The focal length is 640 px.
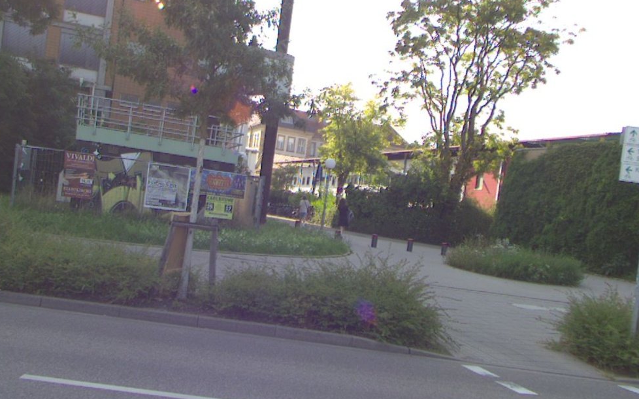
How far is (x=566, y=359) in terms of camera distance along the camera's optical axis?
31.4ft

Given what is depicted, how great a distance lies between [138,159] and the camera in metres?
18.6

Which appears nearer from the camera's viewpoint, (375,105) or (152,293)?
(152,293)

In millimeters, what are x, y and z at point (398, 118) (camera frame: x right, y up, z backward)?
(5885, 5917, -49842)

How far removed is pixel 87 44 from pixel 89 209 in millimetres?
9771

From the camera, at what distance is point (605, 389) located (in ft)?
26.9

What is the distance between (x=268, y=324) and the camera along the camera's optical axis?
28.2 feet

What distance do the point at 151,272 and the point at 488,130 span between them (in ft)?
125

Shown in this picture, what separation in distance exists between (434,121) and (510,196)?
10909 mm

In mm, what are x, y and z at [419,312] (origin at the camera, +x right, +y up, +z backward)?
(1331, -1464, -8705)

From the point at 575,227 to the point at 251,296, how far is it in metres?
25.5

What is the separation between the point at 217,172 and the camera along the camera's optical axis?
725 inches

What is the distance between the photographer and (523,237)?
33.7m

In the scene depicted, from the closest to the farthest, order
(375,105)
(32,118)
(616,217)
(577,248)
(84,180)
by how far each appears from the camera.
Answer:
(84,180)
(32,118)
(616,217)
(577,248)
(375,105)

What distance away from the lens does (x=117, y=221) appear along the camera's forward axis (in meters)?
16.9

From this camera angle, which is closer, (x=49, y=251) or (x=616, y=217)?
(x=49, y=251)

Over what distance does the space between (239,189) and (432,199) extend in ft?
81.9

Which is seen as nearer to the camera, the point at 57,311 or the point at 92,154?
the point at 57,311

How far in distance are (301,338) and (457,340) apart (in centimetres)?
281

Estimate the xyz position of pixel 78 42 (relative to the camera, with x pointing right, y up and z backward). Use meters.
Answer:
(-3.32, 2.07, -8.73)

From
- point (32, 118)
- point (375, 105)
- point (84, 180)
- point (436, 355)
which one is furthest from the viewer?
point (375, 105)

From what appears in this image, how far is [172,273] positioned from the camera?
9107mm

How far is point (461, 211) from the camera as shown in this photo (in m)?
42.6
